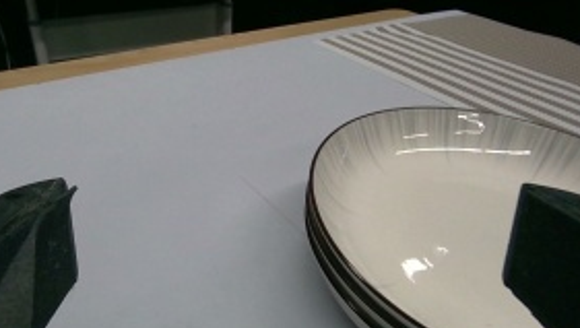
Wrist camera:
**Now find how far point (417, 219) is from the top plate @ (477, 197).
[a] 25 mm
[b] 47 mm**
b

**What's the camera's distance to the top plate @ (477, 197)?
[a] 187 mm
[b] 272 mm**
b

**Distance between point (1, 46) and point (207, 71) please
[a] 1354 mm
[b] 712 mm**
a

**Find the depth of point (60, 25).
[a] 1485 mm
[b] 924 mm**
a

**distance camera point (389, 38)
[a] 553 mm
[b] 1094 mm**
a

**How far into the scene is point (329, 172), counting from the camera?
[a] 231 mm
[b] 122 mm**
a

